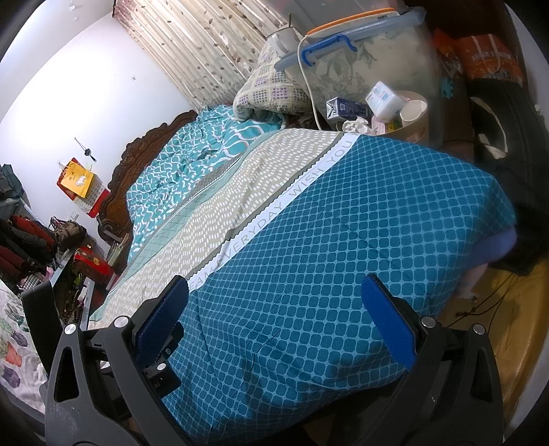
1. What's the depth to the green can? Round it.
Not in frame
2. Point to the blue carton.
(346,108)
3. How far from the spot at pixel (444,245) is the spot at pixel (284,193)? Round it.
10 inches
